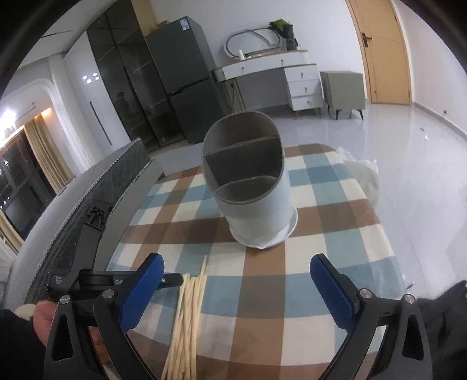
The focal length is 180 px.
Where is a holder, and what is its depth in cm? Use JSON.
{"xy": [257, 210], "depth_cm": 21.2}
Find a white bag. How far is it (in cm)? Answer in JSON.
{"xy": [367, 178], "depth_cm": 51.2}
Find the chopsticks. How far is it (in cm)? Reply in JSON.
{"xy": [190, 306], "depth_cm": 22.4}
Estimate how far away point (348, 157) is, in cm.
85.4
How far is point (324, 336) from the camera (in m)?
0.147
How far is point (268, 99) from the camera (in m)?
1.926
